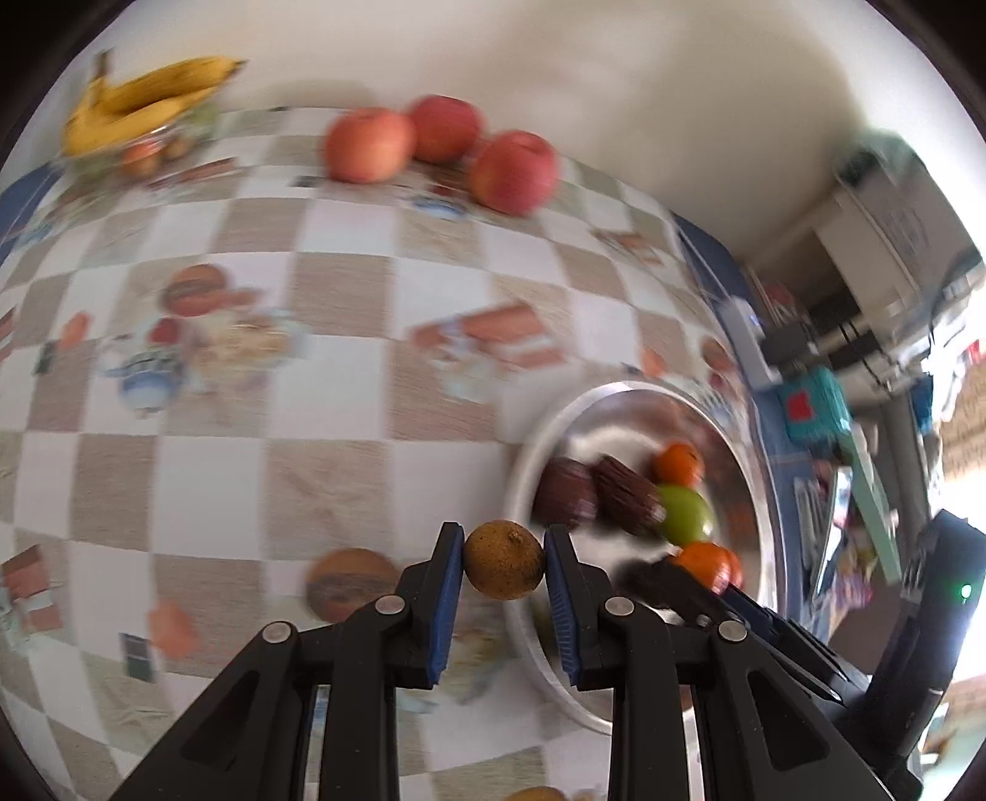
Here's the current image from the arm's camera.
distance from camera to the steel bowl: 0.201 meters.
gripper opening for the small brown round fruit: 0.026 meters.
